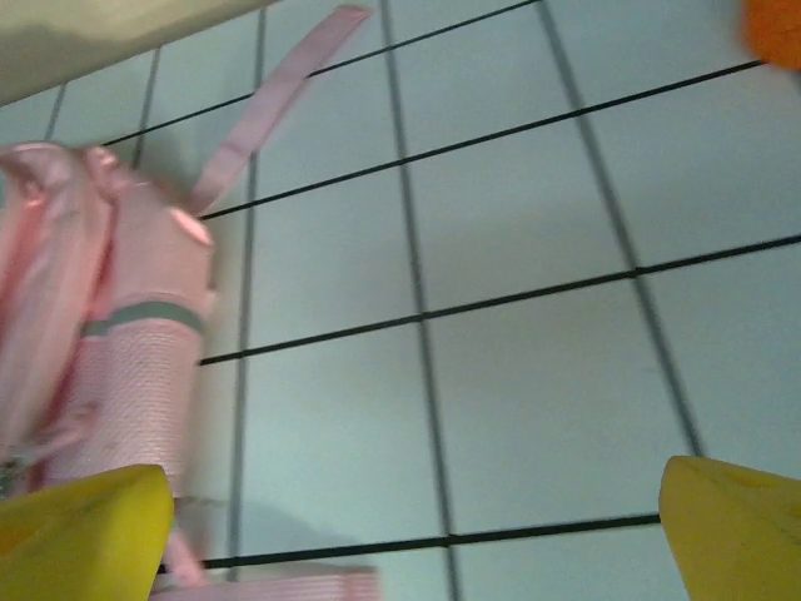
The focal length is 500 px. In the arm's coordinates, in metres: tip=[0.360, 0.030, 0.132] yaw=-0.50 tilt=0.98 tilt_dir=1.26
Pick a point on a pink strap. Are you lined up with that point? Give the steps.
Pink strap: pixel (279, 90)
Where the gripper would land if it went straight down: (494, 529)
Gap right in the image: about -0.117 m
Gap up in the image: about 0.280 m
Image right, in the arm's axes = (cos(yaw), sin(yaw)) = (cos(-0.50), sin(-0.50)) = (0.878, -0.479)
Image up, in the arm's axes = (-sin(yaw), cos(yaw)) = (0.479, 0.878)
Move = gap right * image right + gap up * image up = -0.117 * (0.878, -0.479) + 0.280 * (0.479, 0.878) = (0.031, 0.302) m
New position = tip + move = (0.360, 0.030) + (0.031, 0.302) = (0.391, 0.332) m
Length of the move = sqrt(0.031^2 + 0.302^2) = 0.304 m
Lined up (within 0.02 m)? 0.304 >= 0.02, so no
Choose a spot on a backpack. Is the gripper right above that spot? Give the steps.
Backpack: pixel (107, 297)
Where the gripper would land if it went straight down: (494, 529)
Gap right in the image: about -0.183 m
Gap up in the image: about 0.113 m
Image right, in the arm's axes = (cos(yaw), sin(yaw)) = (cos(-0.50), sin(-0.50)) = (0.878, -0.479)
Image up, in the arm's axes = (-sin(yaw), cos(yaw)) = (0.479, 0.878)
Move = gap right * image right + gap up * image up = -0.183 * (0.878, -0.479) + 0.113 * (0.479, 0.878) = (-0.107, 0.187) m
New position = tip + move = (0.360, 0.030) + (-0.107, 0.187) = (0.253, 0.217) m
Length of the move = sqrt((-0.107)^2 + 0.187^2) = 0.215 m
Lined up (within 0.02 m)? 0.215 >= 0.02, so no
